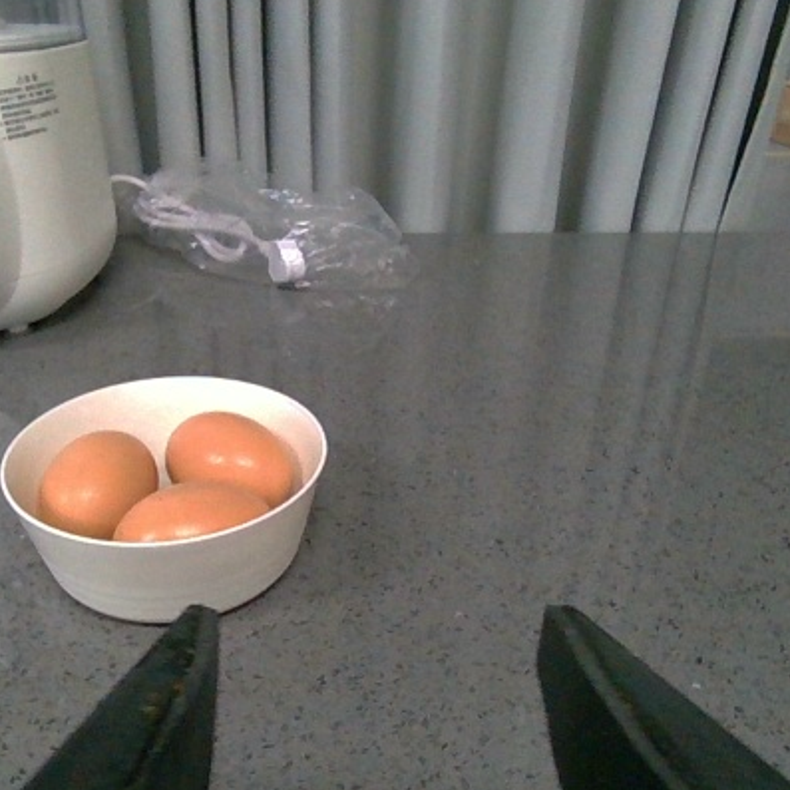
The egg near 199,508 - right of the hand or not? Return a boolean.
False
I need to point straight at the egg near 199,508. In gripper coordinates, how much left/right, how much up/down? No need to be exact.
The gripper should go 4 cm left and 8 cm down.
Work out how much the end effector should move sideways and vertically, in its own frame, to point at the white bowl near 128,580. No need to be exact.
Go 6 cm left and 9 cm down.
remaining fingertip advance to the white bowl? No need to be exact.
The white bowl: 12 cm.
